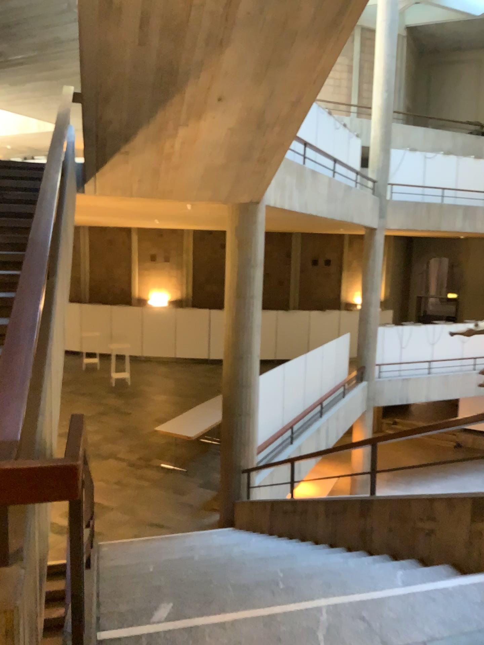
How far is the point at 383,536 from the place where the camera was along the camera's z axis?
12.1ft

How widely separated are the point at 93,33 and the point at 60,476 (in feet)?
13.4

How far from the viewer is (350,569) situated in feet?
10.0

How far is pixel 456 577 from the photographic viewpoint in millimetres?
2727

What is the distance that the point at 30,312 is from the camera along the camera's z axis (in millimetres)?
2338

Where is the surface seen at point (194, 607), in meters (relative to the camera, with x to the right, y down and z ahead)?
(-0.22, 1.34, 2.48)

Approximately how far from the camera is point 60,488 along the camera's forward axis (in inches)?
64.8

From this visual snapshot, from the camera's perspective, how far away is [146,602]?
2713mm

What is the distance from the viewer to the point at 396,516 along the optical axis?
3.61 meters

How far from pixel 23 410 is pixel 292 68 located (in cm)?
410

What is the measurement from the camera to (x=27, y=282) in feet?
8.22

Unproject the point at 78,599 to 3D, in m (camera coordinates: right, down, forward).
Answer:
(-0.56, 0.97, 1.85)

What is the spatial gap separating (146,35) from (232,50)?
0.75m

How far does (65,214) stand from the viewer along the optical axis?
387 cm

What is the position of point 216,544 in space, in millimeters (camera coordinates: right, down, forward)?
(-202, 1906, 4484)

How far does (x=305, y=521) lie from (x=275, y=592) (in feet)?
7.36
